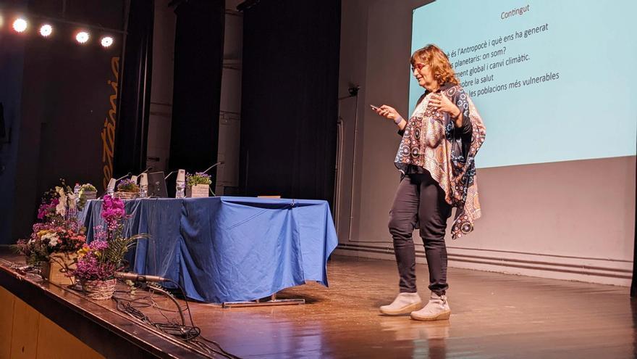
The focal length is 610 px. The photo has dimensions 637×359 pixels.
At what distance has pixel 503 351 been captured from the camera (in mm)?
2111

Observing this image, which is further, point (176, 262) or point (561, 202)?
point (561, 202)

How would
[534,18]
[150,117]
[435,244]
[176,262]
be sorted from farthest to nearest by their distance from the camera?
[150,117]
[534,18]
[176,262]
[435,244]

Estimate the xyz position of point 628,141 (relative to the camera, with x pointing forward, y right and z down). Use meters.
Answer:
(4.09, 2.06, -0.25)

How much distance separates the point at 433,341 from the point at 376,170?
5.45 meters

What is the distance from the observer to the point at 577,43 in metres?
4.40

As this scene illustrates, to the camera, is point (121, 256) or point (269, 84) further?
point (269, 84)

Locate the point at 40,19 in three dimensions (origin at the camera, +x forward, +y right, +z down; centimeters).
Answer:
(766, -346, -199)

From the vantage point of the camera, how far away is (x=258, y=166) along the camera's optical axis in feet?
25.7

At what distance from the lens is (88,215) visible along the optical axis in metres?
4.72

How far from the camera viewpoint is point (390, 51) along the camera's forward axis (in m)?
7.46

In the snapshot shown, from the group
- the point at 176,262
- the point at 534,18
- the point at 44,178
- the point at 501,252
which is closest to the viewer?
the point at 176,262

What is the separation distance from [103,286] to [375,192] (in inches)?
197

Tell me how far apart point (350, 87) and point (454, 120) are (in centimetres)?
579

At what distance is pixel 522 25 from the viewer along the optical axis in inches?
185

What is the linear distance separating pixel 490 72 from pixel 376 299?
2.32 metres

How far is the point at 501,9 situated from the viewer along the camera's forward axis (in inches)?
191

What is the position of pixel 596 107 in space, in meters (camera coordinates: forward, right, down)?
(4.30, 1.95, -0.50)

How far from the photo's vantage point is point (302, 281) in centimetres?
302

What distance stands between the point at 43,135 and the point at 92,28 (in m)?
1.57

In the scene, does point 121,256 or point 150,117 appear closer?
point 121,256

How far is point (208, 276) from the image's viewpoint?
117 inches

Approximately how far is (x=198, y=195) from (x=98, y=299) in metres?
0.82
